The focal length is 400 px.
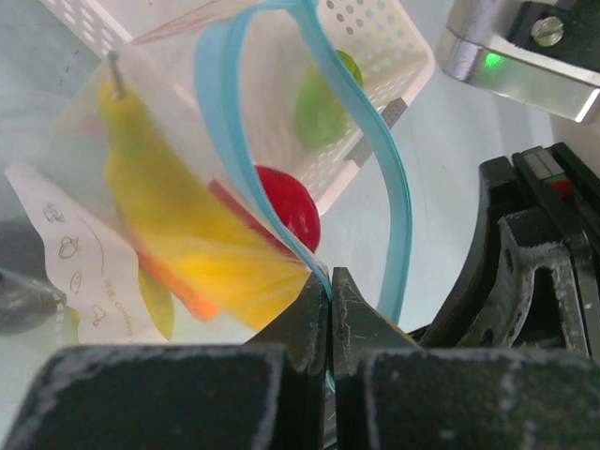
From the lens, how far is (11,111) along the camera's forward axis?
283 millimetres

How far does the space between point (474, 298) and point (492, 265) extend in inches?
0.71

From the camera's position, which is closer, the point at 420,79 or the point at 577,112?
the point at 577,112

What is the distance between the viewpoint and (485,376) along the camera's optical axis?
0.031 m

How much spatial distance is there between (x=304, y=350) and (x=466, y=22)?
82 millimetres

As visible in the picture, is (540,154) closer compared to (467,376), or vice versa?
(467,376)

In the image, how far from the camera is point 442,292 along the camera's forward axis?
460 mm

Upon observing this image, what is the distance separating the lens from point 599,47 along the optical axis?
0.087 metres

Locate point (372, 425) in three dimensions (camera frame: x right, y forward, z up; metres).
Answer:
(0.006, 0.031, -0.016)

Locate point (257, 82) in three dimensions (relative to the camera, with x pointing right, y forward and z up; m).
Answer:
(-0.036, 0.356, 0.125)

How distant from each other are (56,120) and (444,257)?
15.59 inches

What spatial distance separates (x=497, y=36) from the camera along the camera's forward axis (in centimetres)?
8.8

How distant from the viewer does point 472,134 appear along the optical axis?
0.500 metres

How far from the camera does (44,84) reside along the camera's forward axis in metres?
0.293

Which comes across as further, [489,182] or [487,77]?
[489,182]

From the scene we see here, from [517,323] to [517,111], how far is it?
53.6cm

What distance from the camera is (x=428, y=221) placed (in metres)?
0.455
